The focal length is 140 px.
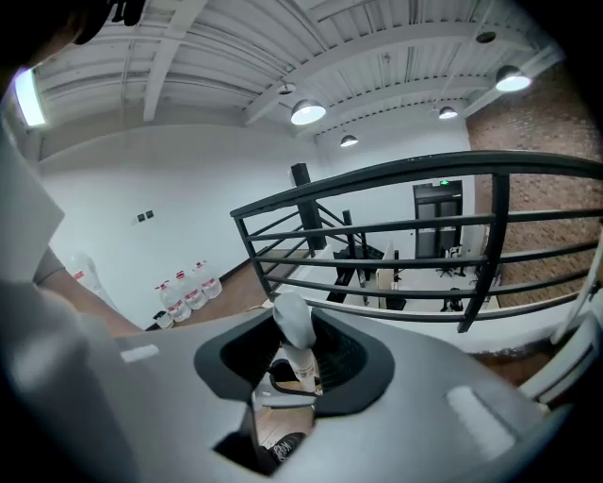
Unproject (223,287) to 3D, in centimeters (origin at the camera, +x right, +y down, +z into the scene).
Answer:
(-114.3, 76.0, 198.4)

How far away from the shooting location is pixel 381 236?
4.983 m

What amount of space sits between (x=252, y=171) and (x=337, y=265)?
2682 mm

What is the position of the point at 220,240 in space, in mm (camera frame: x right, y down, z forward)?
(-1260, 35, 2161)

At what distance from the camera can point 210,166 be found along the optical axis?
6.446ft

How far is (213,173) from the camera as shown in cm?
201.7

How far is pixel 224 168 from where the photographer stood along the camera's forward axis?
2.172 metres

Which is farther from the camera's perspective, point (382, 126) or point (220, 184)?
point (382, 126)

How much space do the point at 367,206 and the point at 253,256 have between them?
4901 mm

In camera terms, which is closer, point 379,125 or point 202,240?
point 202,240

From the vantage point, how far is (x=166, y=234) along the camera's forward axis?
1.498 metres

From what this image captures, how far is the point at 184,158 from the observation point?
1610 millimetres

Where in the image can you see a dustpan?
(293,326)

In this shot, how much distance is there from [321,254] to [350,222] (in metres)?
1.687

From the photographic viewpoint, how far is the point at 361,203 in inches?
193.11

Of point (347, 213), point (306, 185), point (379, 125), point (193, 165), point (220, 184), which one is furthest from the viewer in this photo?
point (379, 125)

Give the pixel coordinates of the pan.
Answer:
[282,389]

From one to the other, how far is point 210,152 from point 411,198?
224.51 inches

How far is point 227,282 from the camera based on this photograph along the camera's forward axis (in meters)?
2.086
